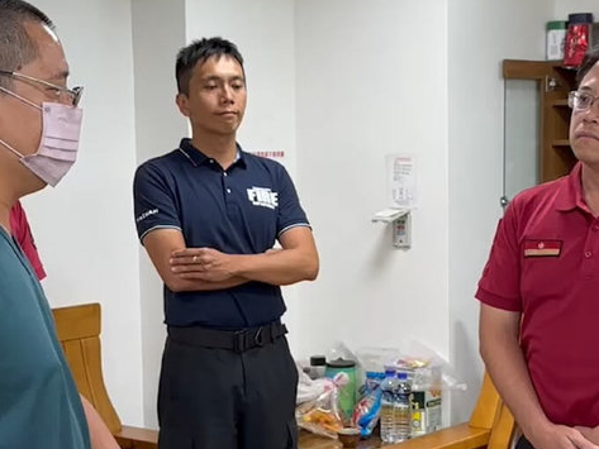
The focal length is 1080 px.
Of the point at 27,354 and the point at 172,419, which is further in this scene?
the point at 172,419

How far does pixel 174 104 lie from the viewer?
358 centimetres

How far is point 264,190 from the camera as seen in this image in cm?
288

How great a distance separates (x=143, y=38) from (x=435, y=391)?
1535mm

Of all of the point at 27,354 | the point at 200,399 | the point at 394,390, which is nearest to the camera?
the point at 27,354

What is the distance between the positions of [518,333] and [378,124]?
62.3 inches

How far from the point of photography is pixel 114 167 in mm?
3661

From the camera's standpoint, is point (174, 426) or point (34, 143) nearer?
point (34, 143)

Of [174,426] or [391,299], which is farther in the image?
[391,299]

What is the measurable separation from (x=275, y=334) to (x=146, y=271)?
1047 mm

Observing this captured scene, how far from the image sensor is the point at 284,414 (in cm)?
277

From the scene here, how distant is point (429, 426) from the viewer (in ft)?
11.4

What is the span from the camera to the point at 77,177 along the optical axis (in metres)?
3.53

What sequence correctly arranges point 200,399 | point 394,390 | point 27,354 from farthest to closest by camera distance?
point 394,390, point 200,399, point 27,354

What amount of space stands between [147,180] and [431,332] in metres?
1.26

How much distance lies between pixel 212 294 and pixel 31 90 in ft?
4.95

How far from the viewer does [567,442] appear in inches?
79.3

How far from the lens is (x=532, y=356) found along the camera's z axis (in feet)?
7.09

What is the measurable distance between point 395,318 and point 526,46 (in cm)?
108

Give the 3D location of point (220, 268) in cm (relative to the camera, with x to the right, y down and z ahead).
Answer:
(-19, 11, 266)

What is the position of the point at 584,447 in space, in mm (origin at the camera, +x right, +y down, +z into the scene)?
(524, 411, 1994)

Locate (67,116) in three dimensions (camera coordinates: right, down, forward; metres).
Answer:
(-0.28, -0.13, 1.29)

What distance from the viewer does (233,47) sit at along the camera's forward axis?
115 inches
